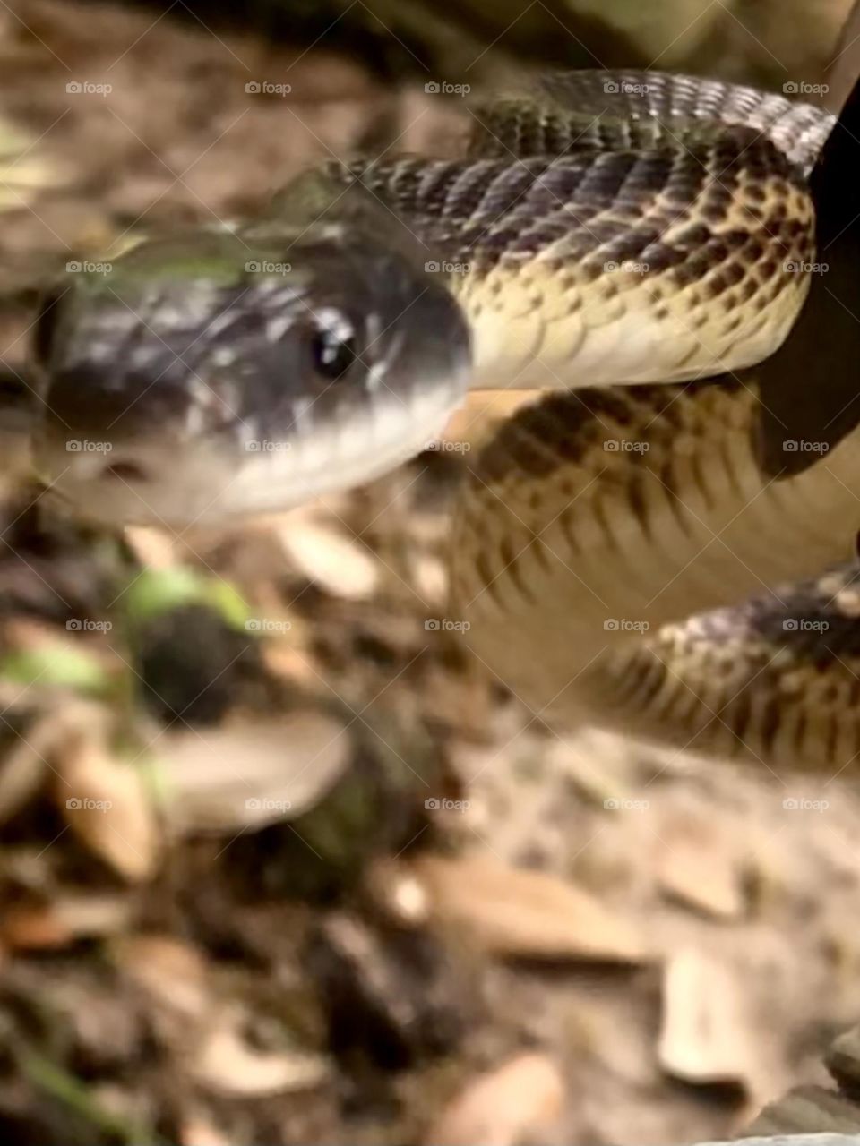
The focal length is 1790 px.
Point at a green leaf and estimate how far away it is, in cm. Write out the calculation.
Location: (181, 594)
Edge pixels: (126, 592), (245, 601)
Span in pixels = sqrt((245 - 126)**2 + (601 - 592)**2) = 119 px
Physical span ~ 1.8 cm
Depth = focal length * physical span / span in pixels = 1790 * 1.8 / 119 = 27.1 cm
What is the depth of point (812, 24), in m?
0.255
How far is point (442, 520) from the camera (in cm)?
27.4
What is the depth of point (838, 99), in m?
0.248
